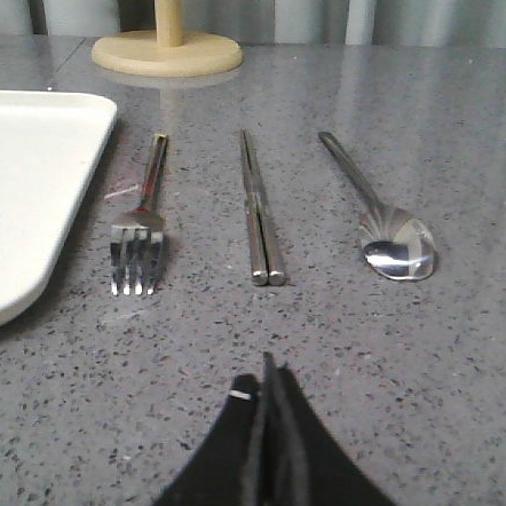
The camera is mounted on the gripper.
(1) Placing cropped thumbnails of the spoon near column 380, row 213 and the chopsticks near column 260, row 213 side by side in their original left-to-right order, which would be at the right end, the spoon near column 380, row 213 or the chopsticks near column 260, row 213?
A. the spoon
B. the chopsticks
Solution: A
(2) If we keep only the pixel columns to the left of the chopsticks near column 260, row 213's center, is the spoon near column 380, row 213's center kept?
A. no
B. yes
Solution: A
